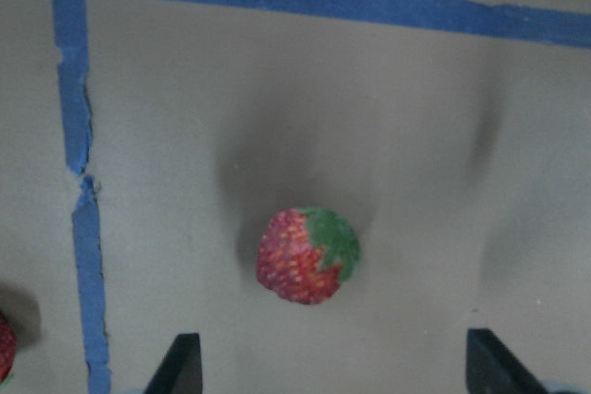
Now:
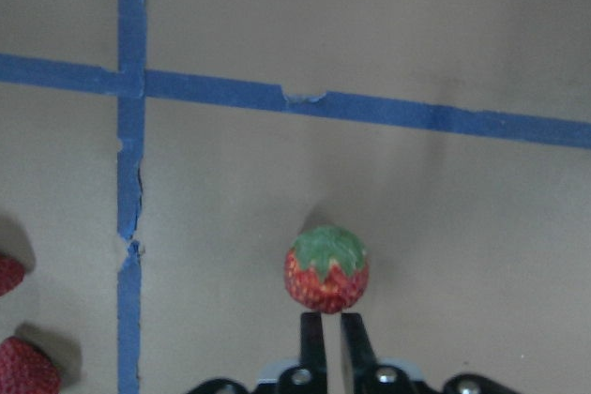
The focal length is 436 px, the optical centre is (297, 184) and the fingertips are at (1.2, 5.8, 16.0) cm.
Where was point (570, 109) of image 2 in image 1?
out of view
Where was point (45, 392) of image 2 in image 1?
out of view
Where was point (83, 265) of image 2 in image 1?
[30, 205]
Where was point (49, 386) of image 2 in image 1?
[1, 345]
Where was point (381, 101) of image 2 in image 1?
out of view
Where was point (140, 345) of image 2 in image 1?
[105, 298]
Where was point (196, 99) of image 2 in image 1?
out of view
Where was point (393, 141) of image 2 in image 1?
[392, 45]
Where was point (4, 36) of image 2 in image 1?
out of view
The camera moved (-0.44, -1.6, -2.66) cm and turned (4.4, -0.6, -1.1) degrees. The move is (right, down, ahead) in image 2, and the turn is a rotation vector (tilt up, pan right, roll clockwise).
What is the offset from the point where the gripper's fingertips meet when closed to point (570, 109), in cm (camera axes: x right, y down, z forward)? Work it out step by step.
Same point in image 1: out of view, so can't triangulate
Depth ≈ 16.2 cm
Right of the camera = (x − centre x) × depth ÷ focal length = (570 − 297) × 16.2 ÷ 436 = 10.1 cm
Down from the camera = (y − centre y) × depth ÷ focal length = (109 − 184) × 16.2 ÷ 436 = -2.8 cm
Offset = (right, down, depth) − fingertips = (10.1, -2.8, 16.2) − (1.2, 5.8, 16.0) = (8.9, -8.6, 0.2) cm
Would the fingertips close on that exact spot? no
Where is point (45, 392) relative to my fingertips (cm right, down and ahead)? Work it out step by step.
Same point in image 1: out of view, so can't triangulate
Depth ≈ 17.9 cm
Right of the camera = (x − centre x) × depth ÷ focal length = (45 − 297) × 17.9 ÷ 436 = -10.3 cm
Down from the camera = (y − centre y) × depth ÷ focal length = (392 − 184) × 17.9 ÷ 436 = 8.5 cm
Offset = (right, down, depth) − fingertips = (-10.3, 8.5, 17.9) − (1.2, 5.8, 16.0) = (-11.5, 2.7, 1.9) cm
Would the fingertips close on that exact spot? no
